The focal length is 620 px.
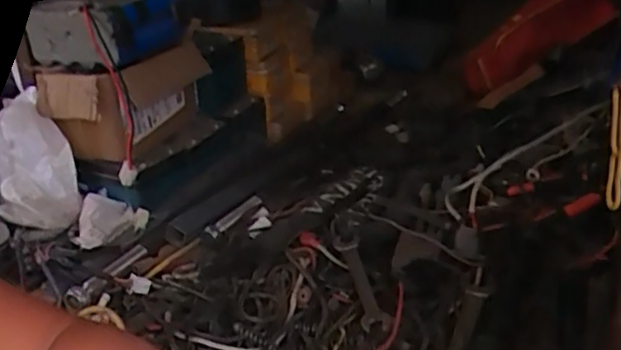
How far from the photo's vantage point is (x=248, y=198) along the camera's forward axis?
2.650 feet

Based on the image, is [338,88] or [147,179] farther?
[338,88]

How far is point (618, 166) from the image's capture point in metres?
0.339

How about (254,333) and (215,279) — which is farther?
(215,279)

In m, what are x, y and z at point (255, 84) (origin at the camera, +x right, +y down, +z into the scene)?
(-0.088, -0.144, 0.994)

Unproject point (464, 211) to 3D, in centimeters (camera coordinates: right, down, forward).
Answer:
(17.2, 4.1, 69.7)

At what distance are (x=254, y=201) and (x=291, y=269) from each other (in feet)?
0.514

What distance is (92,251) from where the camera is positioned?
0.678m

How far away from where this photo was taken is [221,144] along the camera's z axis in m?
0.885

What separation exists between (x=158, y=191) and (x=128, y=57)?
0.172 meters

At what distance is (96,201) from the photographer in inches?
29.51

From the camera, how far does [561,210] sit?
682 mm

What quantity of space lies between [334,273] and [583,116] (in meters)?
0.423

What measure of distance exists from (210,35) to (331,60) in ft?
1.223

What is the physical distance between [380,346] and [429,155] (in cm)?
42.1

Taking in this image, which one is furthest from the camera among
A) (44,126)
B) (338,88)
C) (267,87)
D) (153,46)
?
(338,88)

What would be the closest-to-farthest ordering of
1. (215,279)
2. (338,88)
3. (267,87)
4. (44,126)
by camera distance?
(215,279), (44,126), (267,87), (338,88)

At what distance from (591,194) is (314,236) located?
0.301 m

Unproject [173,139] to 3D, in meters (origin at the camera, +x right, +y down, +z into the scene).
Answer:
(-0.184, -0.047, 0.840)

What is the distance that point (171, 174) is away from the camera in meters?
0.822

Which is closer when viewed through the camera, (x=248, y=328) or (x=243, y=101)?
(x=248, y=328)

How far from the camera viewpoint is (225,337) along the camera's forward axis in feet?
1.944

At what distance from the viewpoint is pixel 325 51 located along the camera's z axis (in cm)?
121.8
